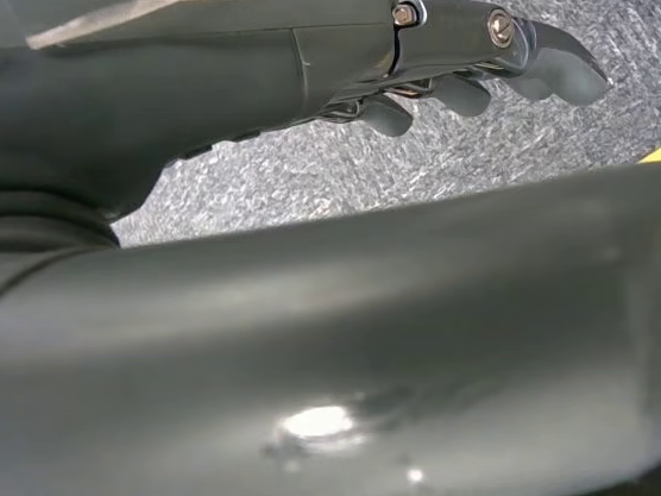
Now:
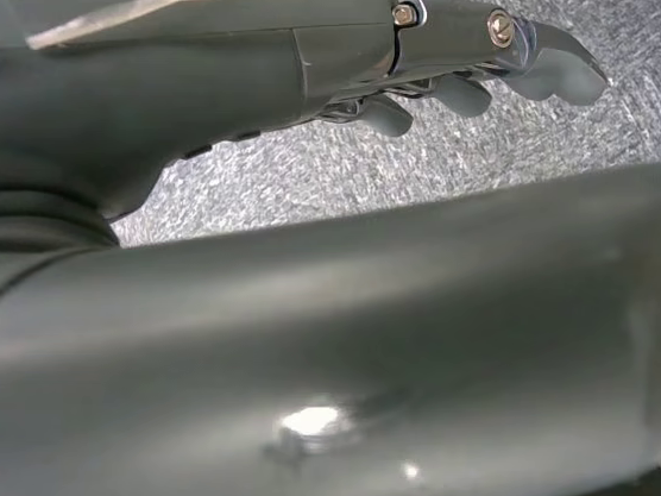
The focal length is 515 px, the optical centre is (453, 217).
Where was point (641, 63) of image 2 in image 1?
out of view
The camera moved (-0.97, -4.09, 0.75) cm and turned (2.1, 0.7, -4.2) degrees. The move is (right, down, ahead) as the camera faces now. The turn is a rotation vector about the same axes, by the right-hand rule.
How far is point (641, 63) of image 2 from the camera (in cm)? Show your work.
In image 1: out of view, so can't triangulate
Depth: about 58.6 cm
